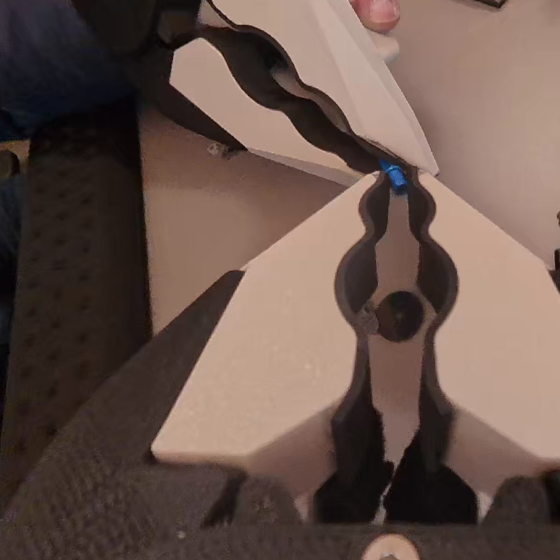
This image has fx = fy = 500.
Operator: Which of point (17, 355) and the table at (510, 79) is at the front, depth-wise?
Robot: the table at (510, 79)
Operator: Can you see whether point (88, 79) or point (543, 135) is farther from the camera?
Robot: point (88, 79)
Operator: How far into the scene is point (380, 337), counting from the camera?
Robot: 23.6 cm
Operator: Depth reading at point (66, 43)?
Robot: 35.6 cm
